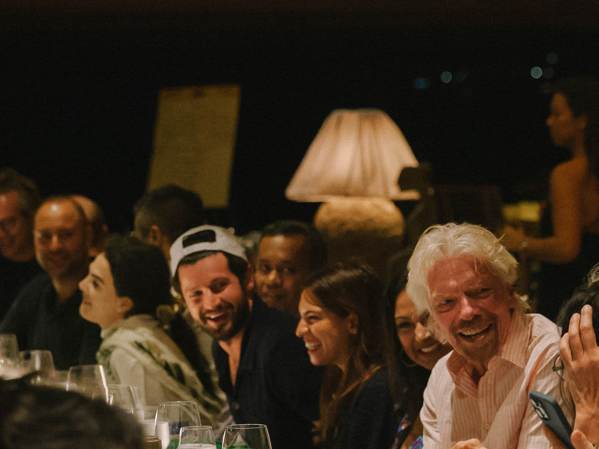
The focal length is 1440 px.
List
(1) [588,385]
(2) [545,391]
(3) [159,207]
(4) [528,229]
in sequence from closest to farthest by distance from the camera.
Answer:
(1) [588,385], (2) [545,391], (3) [159,207], (4) [528,229]

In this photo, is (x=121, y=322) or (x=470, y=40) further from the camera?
(x=470, y=40)

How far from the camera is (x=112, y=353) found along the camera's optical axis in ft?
15.3

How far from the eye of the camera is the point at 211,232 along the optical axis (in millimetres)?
4720

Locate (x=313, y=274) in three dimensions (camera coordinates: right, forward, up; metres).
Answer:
(0.04, 4.41, -0.15)

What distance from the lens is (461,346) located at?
3563mm

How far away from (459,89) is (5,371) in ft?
33.0

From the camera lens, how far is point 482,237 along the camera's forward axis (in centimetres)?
359

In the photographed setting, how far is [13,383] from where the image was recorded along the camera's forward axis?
1.80 m

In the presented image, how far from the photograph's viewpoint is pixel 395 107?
13.6 metres

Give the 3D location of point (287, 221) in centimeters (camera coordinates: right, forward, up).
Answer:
(-4, 540, 1)

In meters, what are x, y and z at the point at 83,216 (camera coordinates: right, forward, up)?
(-0.88, 5.99, 0.03)

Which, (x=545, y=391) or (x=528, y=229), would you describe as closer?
(x=545, y=391)

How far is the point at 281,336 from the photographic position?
180 inches

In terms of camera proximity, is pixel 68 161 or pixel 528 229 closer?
pixel 528 229

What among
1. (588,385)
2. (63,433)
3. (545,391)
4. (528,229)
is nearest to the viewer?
(63,433)

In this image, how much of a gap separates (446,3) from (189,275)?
6.34 metres

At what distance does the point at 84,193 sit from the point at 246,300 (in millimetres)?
8211

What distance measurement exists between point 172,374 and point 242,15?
6171 mm

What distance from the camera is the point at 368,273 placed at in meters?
4.12

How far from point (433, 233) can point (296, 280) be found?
62.7 inches

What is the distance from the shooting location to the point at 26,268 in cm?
703

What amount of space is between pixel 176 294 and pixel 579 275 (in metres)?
1.70
